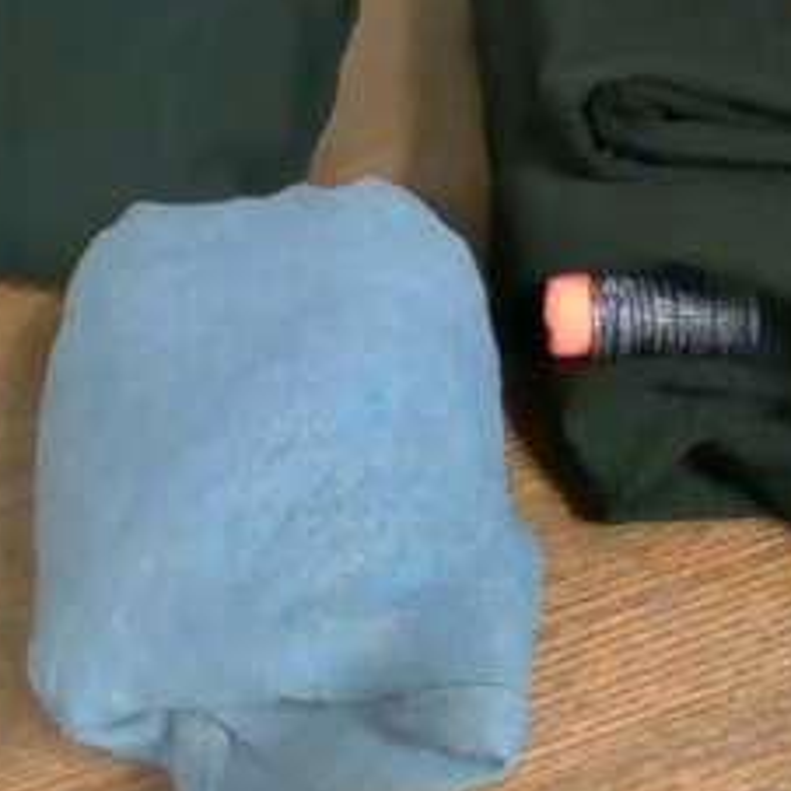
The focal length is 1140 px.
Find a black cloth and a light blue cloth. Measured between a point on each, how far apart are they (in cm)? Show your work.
Black cloth: at (705, 138), depth: about 25.9 cm
Light blue cloth: at (285, 610), depth: about 18.2 cm
Offset in the image plane: about 12.8 cm
Depth offset = 25.9 - 18.2 = 7.7 cm
Straight-line distance = sqrt(offset in the image plane^2 + depth offset^2) = sqrt(12.8^2 + 7.7^2) = 14.9 cm
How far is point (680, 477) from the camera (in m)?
0.249
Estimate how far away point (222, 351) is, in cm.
21.0
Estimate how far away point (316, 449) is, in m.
0.194
